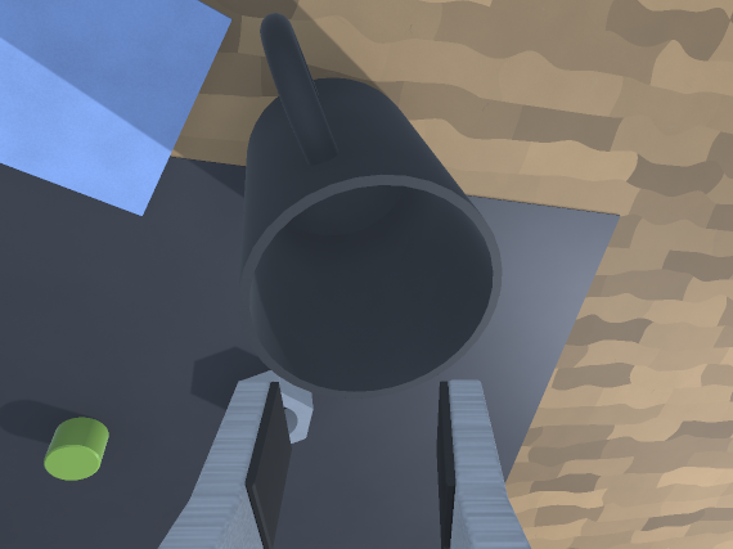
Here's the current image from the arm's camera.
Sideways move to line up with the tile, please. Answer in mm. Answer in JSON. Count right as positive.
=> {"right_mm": -112}
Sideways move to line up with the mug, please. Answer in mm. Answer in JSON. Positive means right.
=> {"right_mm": -13}
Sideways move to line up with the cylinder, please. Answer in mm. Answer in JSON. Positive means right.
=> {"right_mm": -158}
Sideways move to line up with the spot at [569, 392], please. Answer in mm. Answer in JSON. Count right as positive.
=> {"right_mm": 119}
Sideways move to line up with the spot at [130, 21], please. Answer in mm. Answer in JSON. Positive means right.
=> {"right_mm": -96}
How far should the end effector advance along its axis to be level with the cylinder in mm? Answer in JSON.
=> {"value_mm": 93}
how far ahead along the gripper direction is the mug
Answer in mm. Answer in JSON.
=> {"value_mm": 133}
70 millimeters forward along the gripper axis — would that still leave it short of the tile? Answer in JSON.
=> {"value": true}
